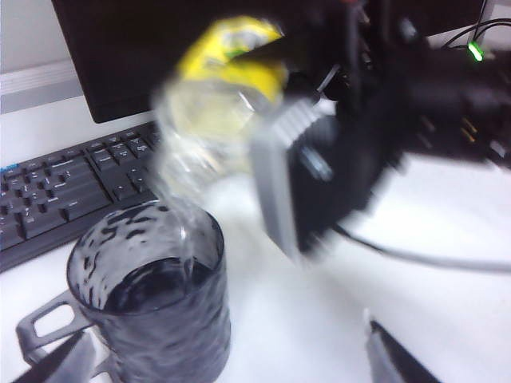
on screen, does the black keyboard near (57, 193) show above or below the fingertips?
In the image, the black keyboard near (57, 193) is above the fingertips.

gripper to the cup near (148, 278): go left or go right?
Hmm, left.

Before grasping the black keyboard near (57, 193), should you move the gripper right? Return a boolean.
False

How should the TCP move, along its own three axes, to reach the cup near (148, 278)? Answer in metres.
In gripper coordinates, the offset from the fingertips to the cup near (148, 278) is 0.066 m to the left, 0.085 m down and 0.115 m forward.

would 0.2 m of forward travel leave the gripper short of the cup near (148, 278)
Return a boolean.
False

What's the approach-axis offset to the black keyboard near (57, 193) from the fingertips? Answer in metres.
About 0.226 m along the axis.

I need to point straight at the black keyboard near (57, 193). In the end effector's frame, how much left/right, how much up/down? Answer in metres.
It's 0.181 m to the left and 0.084 m down in the gripper's frame.

